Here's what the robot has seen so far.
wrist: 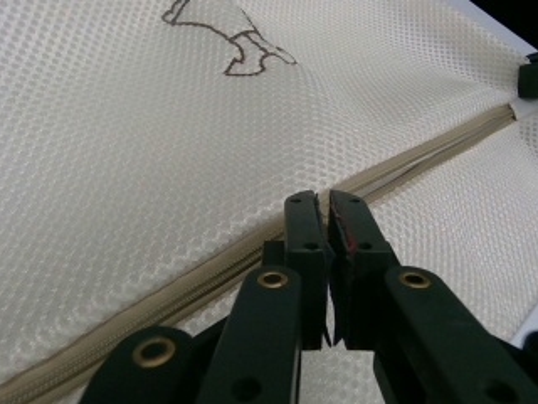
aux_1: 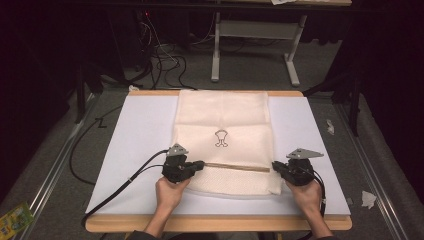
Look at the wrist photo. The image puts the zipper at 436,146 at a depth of 20 cm.
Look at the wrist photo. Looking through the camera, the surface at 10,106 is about 14 cm away.
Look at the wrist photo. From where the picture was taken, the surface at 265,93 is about 18 cm away.
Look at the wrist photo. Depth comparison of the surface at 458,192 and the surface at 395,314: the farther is the surface at 458,192.
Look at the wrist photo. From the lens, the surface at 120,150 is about 15 cm away.
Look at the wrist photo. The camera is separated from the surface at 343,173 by 15 cm.
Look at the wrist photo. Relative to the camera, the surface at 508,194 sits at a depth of 21 cm.
